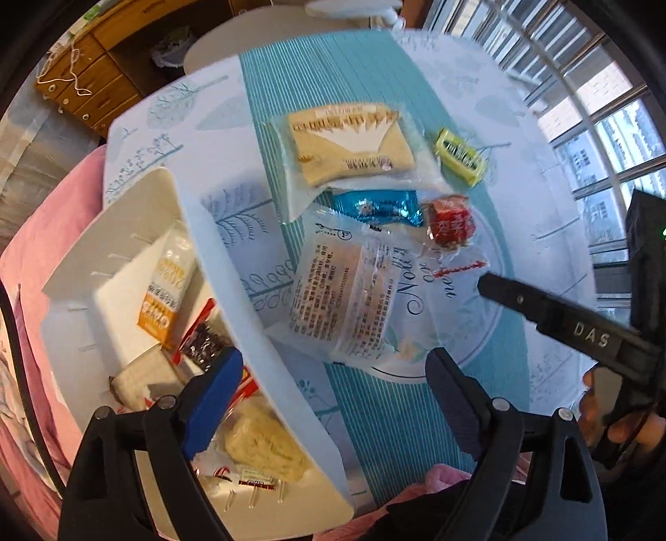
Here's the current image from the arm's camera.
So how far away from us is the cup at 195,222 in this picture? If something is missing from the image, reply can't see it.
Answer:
can't see it
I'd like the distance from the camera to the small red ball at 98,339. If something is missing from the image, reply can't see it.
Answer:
can't see it
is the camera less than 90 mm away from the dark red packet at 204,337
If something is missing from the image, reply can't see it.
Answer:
no
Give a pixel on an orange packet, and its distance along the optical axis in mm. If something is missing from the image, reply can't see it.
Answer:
165,291, 204 mm
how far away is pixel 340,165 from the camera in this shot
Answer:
193 mm
